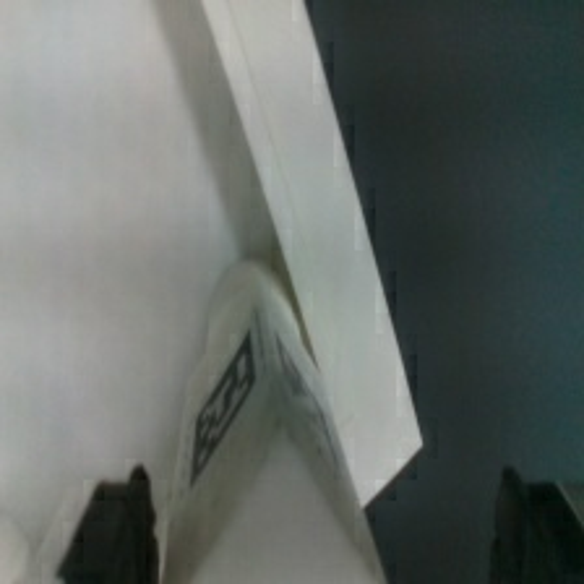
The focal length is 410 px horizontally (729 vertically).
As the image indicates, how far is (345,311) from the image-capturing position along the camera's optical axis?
5.56 inches

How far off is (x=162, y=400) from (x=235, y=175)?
0.06m

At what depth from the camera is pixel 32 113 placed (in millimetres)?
141

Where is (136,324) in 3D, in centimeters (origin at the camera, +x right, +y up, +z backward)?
(-6.0, -0.8, -15.5)

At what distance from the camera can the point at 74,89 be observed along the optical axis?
142 millimetres

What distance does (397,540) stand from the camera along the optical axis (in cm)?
18.8

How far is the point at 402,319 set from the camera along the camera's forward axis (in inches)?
6.86

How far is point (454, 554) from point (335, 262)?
111 mm

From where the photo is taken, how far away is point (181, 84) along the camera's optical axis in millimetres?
147

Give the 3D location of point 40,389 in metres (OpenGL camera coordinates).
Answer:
(-0.095, -0.021, -0.153)

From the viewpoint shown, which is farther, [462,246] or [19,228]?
[462,246]

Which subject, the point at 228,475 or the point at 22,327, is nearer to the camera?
the point at 228,475

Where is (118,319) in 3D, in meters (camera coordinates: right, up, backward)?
(-0.066, -0.007, -0.154)

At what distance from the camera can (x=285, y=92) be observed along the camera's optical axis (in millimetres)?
129

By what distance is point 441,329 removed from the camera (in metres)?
0.18

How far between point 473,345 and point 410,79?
0.233ft

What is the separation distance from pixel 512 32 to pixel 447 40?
0.03 metres

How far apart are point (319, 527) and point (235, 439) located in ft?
0.07

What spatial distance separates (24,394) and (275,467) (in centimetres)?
12.7

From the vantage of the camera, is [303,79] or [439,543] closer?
[303,79]

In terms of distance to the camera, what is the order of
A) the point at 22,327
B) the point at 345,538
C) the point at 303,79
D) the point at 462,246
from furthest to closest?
1. the point at 462,246
2. the point at 22,327
3. the point at 303,79
4. the point at 345,538

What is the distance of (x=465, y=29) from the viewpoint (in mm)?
163

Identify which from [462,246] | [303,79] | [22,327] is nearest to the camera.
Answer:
[303,79]
